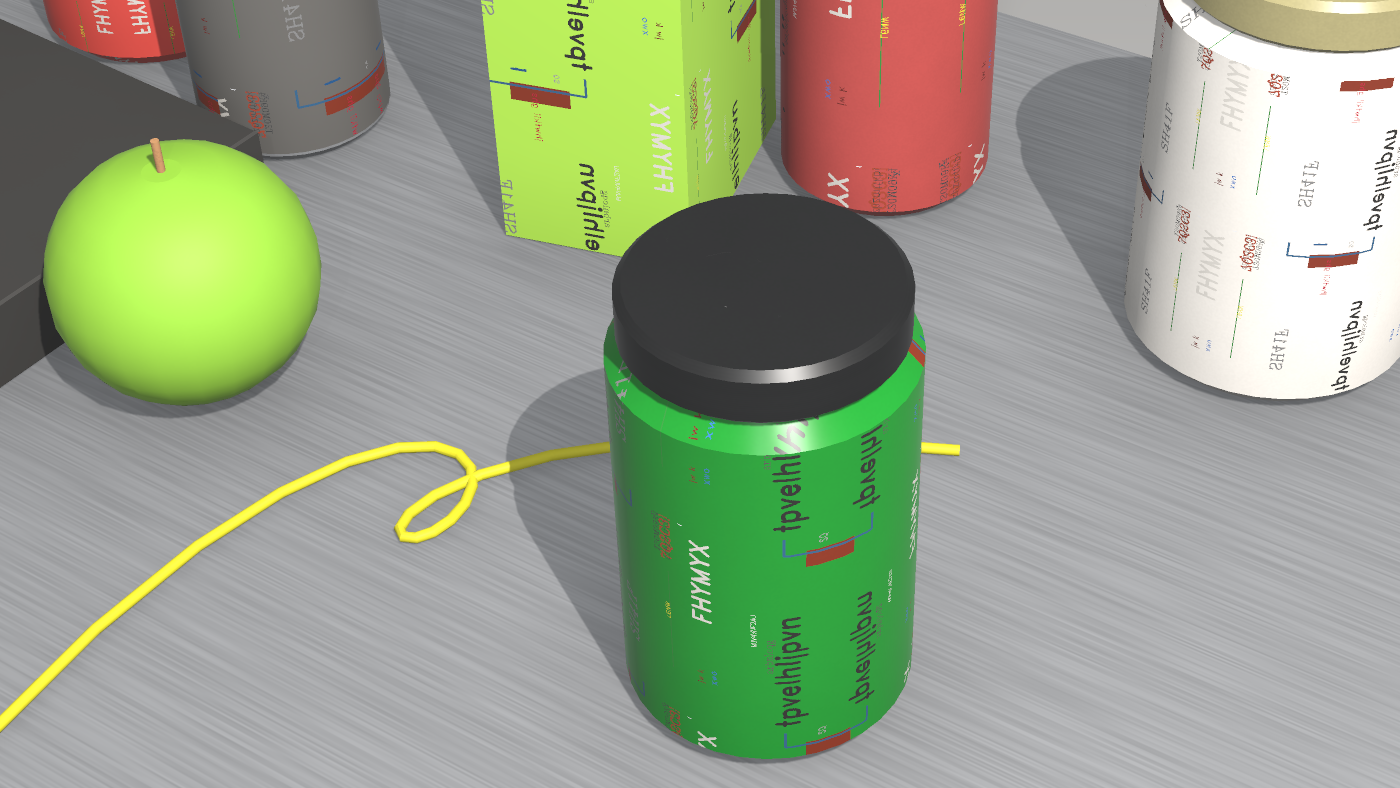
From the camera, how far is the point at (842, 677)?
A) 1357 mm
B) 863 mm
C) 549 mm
C
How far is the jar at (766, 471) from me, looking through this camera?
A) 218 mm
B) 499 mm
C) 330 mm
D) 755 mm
B
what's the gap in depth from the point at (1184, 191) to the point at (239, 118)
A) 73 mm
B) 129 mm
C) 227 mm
B
